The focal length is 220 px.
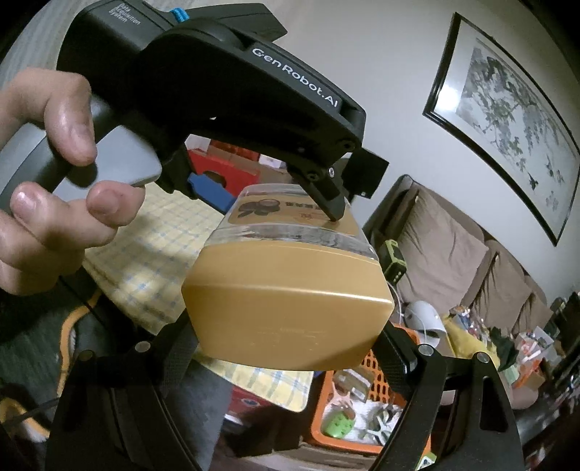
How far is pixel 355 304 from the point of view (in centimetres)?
7.7

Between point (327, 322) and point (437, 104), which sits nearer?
point (327, 322)

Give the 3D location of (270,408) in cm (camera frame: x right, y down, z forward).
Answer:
(-2.7, 31.6, 33.2)

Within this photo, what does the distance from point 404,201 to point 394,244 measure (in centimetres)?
44.9

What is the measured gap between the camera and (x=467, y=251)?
0.87m

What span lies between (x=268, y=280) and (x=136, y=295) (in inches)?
11.44

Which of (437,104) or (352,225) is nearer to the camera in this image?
(352,225)

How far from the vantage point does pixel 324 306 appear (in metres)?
0.08

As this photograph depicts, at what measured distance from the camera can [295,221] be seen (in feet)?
0.39

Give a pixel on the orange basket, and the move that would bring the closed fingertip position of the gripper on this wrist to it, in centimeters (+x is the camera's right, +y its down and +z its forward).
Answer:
(366, 406), offset (15.7, 28.5, 19.2)

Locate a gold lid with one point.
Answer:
[286,322]

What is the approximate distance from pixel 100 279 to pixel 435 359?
1.257 feet

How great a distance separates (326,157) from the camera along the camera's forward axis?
3.56 inches

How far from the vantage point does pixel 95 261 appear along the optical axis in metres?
0.27

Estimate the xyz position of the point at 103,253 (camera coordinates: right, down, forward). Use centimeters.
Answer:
(-31.7, 2.4, 29.5)

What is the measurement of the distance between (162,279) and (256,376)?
21.0cm

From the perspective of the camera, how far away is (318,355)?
9.3cm

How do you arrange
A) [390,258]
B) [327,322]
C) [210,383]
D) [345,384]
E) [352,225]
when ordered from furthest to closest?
[390,258] > [345,384] > [210,383] > [352,225] > [327,322]

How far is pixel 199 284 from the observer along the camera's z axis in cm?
7.6
